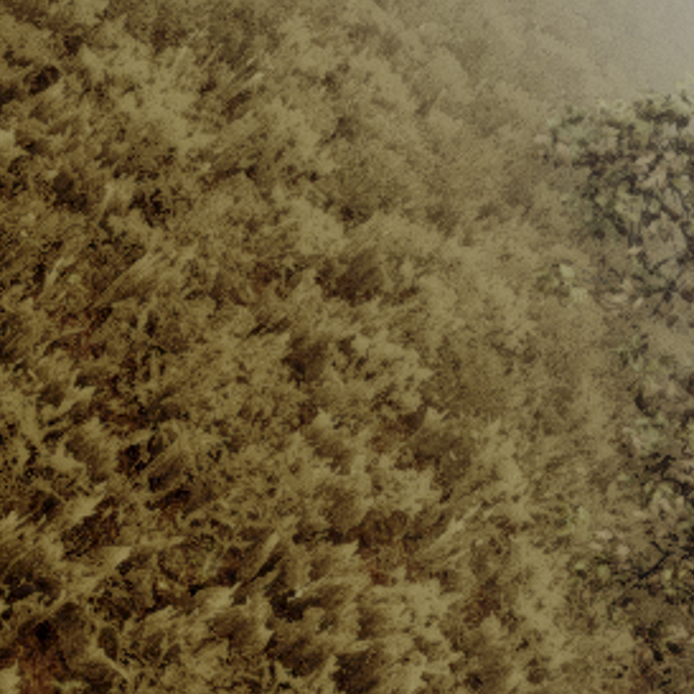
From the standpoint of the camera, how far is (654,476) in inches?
239

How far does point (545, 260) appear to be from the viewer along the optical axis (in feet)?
24.5

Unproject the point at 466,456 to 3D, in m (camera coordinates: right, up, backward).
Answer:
(0.80, -0.68, -5.35)

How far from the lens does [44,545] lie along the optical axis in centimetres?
333

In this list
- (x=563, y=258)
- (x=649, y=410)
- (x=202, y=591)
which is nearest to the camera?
(x=202, y=591)

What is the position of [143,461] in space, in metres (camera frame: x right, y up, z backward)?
(-0.91, -0.50, -4.14)

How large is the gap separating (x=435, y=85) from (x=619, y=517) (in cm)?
457

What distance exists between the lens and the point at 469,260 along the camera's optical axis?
20.7 ft

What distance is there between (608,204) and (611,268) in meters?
0.64

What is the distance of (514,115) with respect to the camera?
857cm

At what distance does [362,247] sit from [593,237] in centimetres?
360

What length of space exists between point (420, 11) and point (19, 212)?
6.55 metres

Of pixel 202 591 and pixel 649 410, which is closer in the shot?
pixel 202 591

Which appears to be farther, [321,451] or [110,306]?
[321,451]

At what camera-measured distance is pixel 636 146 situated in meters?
7.57

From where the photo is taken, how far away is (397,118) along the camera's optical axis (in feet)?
23.5

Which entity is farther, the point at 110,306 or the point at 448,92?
the point at 448,92

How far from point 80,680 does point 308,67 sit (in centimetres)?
451

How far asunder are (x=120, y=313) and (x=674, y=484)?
4192mm

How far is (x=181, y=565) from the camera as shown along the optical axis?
404 centimetres

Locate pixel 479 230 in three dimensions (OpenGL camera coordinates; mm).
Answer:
(1176, 1041, -6946)

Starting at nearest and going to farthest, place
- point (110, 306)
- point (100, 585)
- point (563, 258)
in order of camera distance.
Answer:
point (100, 585) → point (110, 306) → point (563, 258)

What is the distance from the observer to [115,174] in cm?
485
